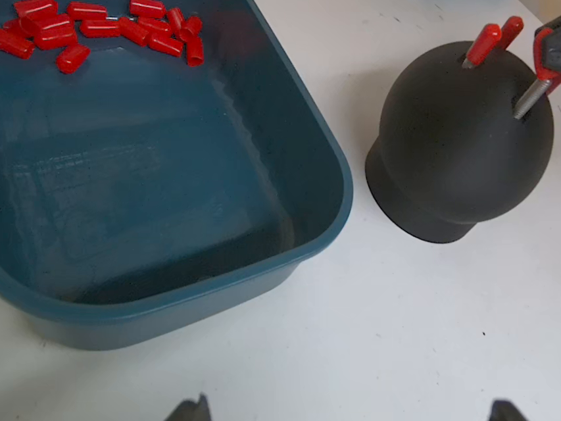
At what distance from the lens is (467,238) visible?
0.326 m

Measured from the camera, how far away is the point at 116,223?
0.257 metres

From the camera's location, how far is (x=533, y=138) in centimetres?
25.8

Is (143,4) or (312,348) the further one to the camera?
(143,4)

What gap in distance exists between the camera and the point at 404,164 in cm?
28.4

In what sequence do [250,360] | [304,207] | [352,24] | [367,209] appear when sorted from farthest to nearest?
[352,24] > [367,209] > [304,207] > [250,360]

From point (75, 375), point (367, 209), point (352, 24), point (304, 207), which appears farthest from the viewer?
point (352, 24)

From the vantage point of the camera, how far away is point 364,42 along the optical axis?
43.0cm

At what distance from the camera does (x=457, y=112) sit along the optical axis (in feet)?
0.834

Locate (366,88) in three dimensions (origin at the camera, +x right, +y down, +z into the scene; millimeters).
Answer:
(81, -106, 391)

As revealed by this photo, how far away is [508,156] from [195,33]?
243 millimetres

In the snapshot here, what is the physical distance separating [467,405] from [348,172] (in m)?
0.148

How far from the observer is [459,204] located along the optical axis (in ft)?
0.909

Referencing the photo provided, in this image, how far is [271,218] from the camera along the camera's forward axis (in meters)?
0.286

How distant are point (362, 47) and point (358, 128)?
0.371 feet

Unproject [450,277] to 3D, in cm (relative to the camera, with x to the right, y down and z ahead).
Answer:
(12.1, 4.4, 30.0)

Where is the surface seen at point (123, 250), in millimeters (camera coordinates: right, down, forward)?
(-80, 19, 250)

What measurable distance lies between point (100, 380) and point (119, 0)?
0.802 ft

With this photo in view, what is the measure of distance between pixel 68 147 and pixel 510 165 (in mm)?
267

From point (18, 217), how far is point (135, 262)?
6.0 cm

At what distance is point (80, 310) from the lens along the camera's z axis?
0.546 ft

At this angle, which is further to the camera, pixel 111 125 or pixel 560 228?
pixel 560 228

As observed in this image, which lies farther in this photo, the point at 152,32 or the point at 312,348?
the point at 152,32
